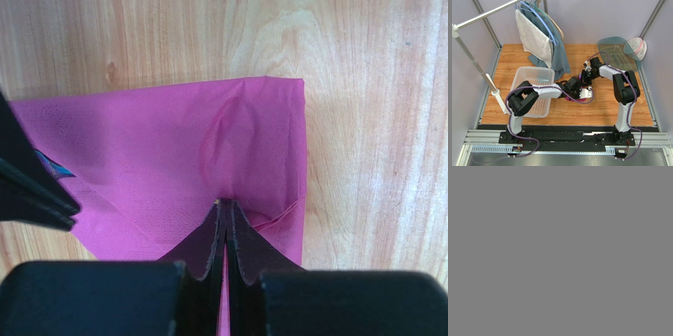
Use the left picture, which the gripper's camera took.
Say which is more distant from the camera: pixel x=412, y=176 or the magenta paper napkin at x=156, y=155.
The magenta paper napkin at x=156, y=155

Camera-to-pixel x=55, y=185 range? (Unit: millimeters)
117 mm

How far into the scene is pixel x=346, y=220, counting from the camera? (Unit: millimeters)
140 mm

Please tell me the depth of pixel x=147, y=120 as seen from the camera. (Unit: millimeters)
149 mm

Does pixel x=77, y=129 fall at a range of less than 200 mm from the camera? (Y/N)
Y

Please determine how far apart pixel x=55, y=185 and the magenta paper napkin at x=156, y=155 are. (Unit: millimeters)
49 mm

How far is pixel x=282, y=69 from me, looking through this camera? (Unit: millimeters)
132 mm

What's the camera's distance to pixel x=396, y=243? (Unit: millimeters)
135 mm

